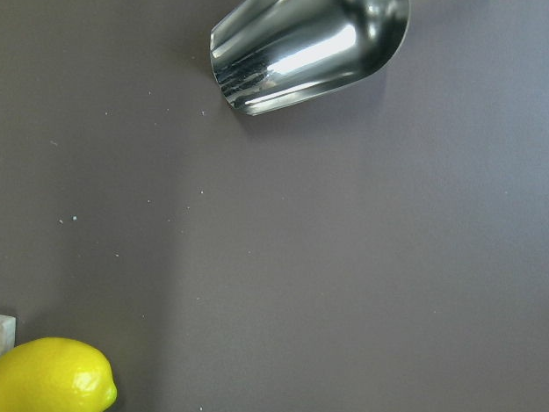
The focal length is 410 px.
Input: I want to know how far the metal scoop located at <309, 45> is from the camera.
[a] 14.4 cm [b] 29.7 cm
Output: b
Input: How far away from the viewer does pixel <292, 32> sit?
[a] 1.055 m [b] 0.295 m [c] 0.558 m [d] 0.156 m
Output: b
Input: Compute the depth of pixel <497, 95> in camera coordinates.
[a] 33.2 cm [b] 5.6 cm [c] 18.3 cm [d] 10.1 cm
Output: a
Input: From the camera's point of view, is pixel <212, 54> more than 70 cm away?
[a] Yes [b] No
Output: b
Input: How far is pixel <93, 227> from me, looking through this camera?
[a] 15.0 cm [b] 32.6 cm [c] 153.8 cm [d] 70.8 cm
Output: b
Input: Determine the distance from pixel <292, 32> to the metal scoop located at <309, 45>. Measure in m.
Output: 0.015 m
